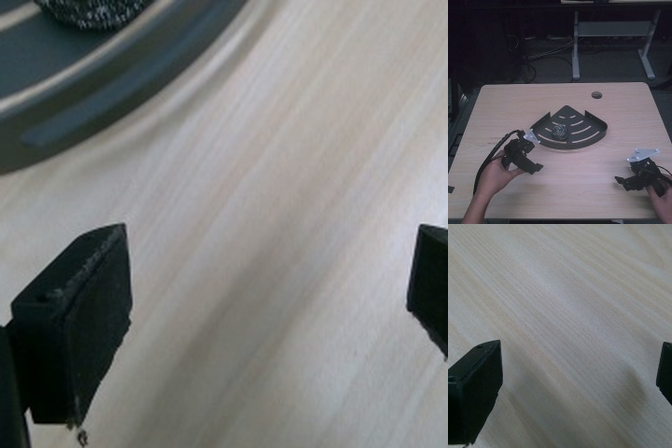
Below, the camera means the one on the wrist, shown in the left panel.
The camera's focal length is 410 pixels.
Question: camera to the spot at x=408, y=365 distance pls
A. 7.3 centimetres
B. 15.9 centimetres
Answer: B

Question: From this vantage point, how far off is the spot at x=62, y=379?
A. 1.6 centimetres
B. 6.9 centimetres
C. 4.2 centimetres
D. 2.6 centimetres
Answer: B

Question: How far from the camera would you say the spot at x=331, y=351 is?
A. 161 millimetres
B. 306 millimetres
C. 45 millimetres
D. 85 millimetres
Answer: A

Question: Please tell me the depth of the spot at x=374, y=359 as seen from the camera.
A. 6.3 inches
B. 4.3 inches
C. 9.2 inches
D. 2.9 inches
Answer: A

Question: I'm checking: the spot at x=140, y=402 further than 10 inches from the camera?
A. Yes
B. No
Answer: B

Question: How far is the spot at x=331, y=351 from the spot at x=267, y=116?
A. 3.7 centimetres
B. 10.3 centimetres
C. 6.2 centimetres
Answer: B

